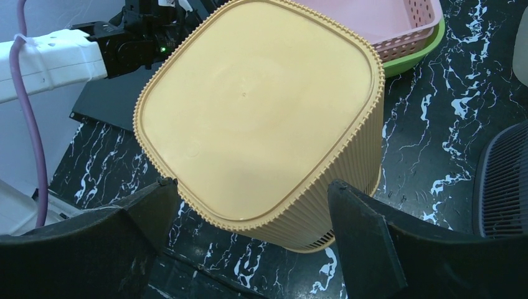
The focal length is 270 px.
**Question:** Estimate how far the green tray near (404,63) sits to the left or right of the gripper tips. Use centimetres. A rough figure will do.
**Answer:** 24 cm right

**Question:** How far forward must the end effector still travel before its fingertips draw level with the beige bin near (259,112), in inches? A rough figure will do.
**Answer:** 4 in

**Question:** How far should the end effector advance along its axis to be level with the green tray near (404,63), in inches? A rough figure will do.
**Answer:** 12 in

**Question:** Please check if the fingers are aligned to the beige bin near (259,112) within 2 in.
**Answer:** yes

